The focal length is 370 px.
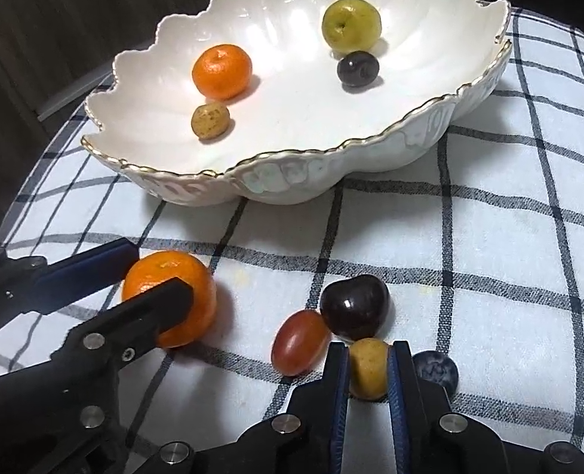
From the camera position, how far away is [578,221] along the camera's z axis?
0.14 m

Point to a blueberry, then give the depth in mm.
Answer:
(437, 371), 119 mm

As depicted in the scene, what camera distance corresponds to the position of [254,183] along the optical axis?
0.455 ft

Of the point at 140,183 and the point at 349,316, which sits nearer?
the point at 349,316

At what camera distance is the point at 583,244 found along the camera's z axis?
135mm

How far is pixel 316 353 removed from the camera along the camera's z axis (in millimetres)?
141

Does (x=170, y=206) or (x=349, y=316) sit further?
(x=170, y=206)

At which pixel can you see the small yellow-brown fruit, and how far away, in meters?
(368, 368), 0.113 meters

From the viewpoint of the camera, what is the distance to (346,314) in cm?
13.6

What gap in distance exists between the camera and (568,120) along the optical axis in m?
0.18

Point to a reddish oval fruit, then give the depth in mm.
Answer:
(301, 341), 140 mm

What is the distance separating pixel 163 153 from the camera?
0.23 m

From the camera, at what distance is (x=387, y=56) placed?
0.26m

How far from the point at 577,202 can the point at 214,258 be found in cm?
19.5

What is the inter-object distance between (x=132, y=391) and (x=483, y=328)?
166 millimetres

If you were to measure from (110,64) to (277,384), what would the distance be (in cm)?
73.6

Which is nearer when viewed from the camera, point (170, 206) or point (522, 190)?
point (522, 190)

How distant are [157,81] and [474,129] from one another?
0.24 meters

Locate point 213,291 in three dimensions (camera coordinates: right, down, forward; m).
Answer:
(-0.035, 0.023, 0.157)

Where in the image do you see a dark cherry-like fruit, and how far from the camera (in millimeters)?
(354, 299), 136 millimeters

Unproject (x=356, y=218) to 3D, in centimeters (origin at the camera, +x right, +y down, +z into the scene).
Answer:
(3.3, -1.0, 18.4)
